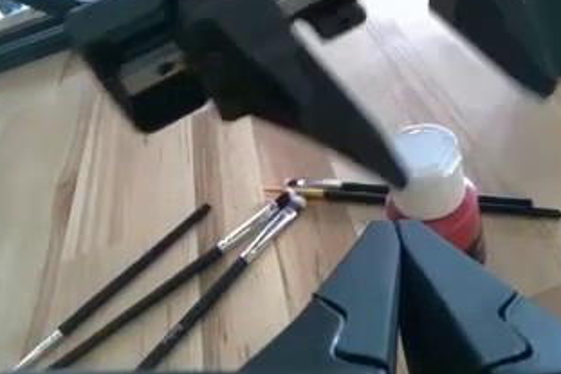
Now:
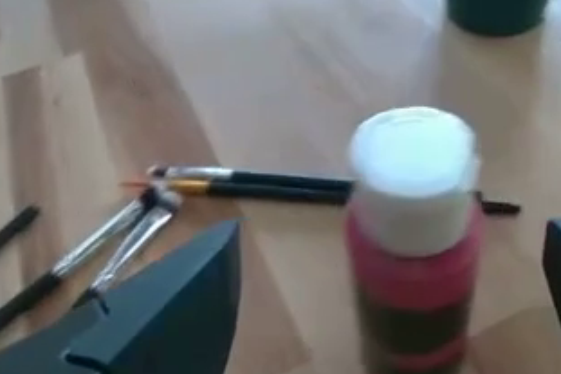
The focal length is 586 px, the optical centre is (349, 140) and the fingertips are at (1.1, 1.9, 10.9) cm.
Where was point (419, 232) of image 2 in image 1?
[422, 202]
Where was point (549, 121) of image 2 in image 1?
out of view
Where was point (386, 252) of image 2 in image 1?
[407, 217]
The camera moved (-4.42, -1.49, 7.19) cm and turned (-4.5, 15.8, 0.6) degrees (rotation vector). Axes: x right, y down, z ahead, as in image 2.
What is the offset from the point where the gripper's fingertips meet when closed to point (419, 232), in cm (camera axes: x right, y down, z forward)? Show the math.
Same point in image 1: (422, 202)
Lens distortion: small
Corrected for the turn = (422, 202) rotated by (4.5, -15.8, -0.6) degrees = (260, 156)
Disparity in x = 260 - 419 = -159 px
Pixels from centre = 260 - 349 = -89 px
Depth = (focal length * move right - pixels from centre * move ahead) / disparity = (586 * (-4.42) - (-89) * 7.19) / (-159) = (-2590.12 - (-639.91)) / (-159) = -1950.21 / (-159) = 12.3 cm
Right of the camera = (x - centre x) * depth / focal length = (419 - 349) * 12.3 / 586 = 1.5 cm
Down from the camera = (y - centre y) * depth / focal length = (232 - 140) * 12.3 / 586 = 1.9 cm
From the fingertips = (right, down, depth) - fingertips = (1.5, 1.9, 12.3) - (1.1, 1.9, 10.9) = (0.4, 0.0, 1.4) cm
Between the fingers? maybe
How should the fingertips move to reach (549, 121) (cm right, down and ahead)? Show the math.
Same point in image 1: out of view, so can't triangulate
Depth ≈ 26.6 cm
Right of the camera = (x - centre x) * depth / focal length = (549 - 349) * 26.6 / 586 = 9.1 cm
Down from the camera = (y - centre y) * depth / focal length = (121 - 140) * 26.6 / 586 = -0.9 cm
From the fingertips = (right, down, depth) - fingertips = (9.1, -0.9, 26.6) - (1.1, 1.9, 10.9) = (8.0, -2.8, 15.7) cm
Between the fingers? no
